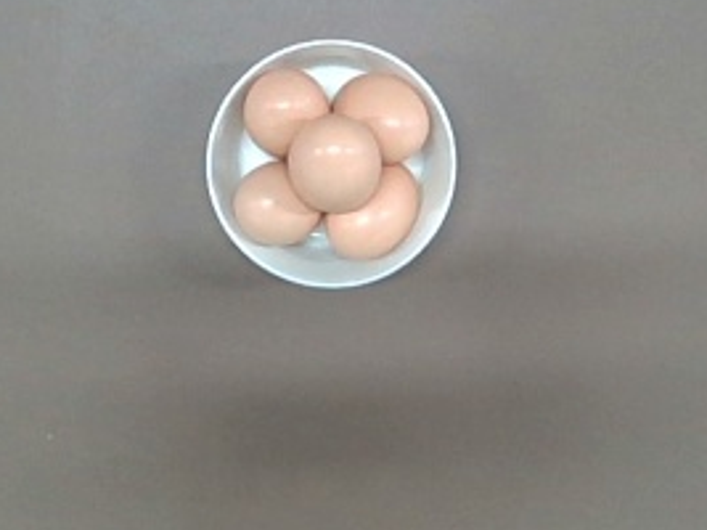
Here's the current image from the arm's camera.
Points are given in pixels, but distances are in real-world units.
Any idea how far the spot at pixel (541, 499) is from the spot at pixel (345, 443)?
I'd say 4.5 inches.
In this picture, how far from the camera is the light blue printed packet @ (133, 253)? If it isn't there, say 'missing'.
missing
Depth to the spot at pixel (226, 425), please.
22.2 inches or so.
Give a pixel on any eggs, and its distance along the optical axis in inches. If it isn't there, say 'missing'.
(332, 157), 18.5 inches
